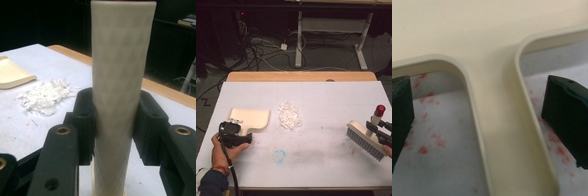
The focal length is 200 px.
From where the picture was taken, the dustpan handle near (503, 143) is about 10 cm away.
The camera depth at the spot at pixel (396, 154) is 7 cm.
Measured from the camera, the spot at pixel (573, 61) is 12 cm away.
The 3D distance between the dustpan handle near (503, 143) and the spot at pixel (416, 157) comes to 4 cm.
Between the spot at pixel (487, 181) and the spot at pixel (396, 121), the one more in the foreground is the spot at pixel (396, 121).
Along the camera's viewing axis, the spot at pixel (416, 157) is 10 cm out.
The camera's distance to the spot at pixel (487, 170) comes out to 10 cm.
